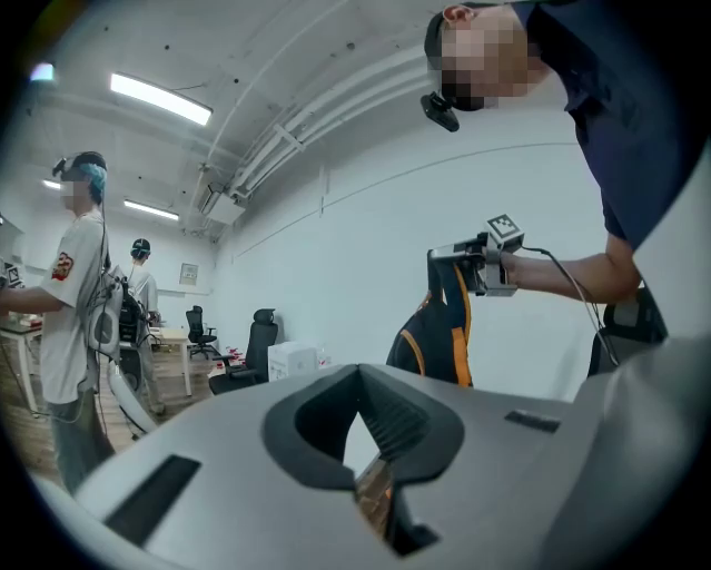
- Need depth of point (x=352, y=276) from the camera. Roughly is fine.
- 1.3 m
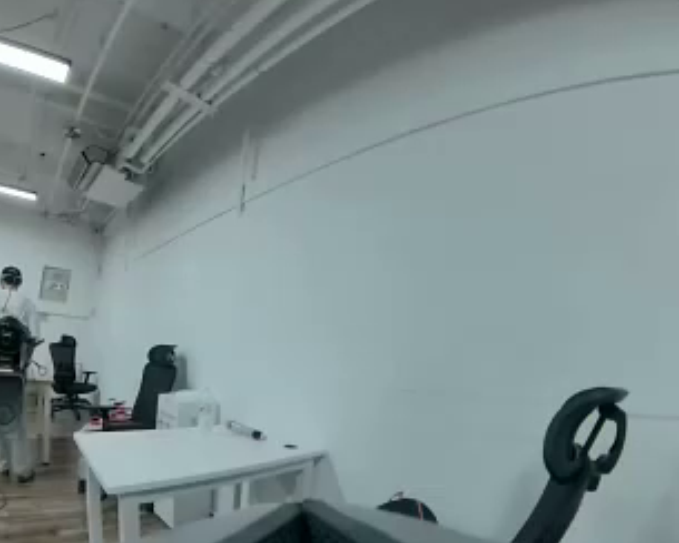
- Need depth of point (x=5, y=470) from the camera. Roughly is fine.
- 1.5 m
